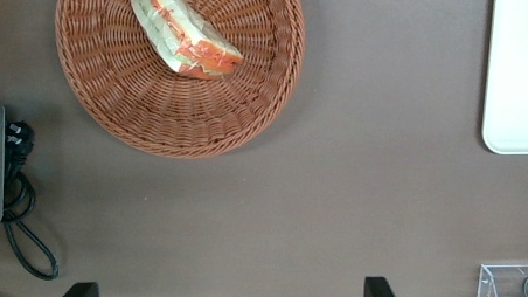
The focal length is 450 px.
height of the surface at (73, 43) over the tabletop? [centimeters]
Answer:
4.7 cm
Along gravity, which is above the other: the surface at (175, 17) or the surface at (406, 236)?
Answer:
the surface at (175, 17)
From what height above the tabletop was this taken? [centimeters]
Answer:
60.4 cm
